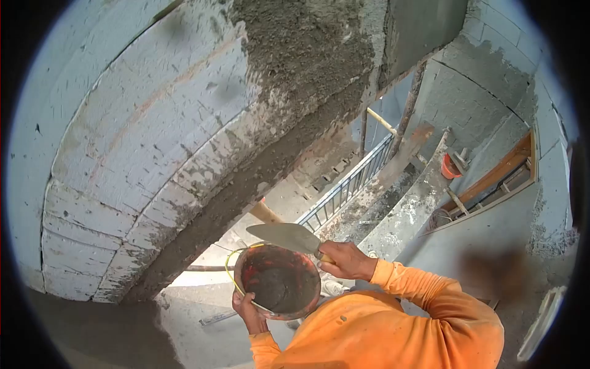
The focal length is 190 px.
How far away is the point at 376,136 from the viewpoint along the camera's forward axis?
10.016 ft

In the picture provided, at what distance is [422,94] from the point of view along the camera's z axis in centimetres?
164.5

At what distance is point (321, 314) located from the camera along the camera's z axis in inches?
13.74

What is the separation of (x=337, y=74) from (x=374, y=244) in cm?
131.3

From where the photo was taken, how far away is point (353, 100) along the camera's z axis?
19.35 inches

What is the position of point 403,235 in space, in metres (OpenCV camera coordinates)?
(0.857, 0.406, 1.311)

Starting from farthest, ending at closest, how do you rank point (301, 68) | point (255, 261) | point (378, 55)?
1. point (255, 261)
2. point (378, 55)
3. point (301, 68)

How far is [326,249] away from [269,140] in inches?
10.36

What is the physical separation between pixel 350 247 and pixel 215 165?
0.34 meters

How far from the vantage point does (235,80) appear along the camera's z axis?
234 mm

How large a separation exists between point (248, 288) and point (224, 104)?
0.71 meters

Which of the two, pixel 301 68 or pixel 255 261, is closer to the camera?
pixel 301 68

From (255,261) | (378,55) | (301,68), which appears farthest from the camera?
(255,261)

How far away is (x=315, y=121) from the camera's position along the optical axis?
44.6 centimetres

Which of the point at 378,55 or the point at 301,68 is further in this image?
the point at 378,55

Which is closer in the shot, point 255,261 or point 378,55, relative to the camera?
point 378,55

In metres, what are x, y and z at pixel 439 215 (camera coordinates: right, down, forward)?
(1.496, 0.319, 1.555)

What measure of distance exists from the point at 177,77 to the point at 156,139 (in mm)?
91

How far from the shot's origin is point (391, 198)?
2640 millimetres

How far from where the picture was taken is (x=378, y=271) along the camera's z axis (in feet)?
1.23

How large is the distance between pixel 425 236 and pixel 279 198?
228.73 inches

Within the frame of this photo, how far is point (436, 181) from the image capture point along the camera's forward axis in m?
1.43

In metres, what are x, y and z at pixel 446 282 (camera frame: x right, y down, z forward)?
(0.334, 0.216, 0.280)
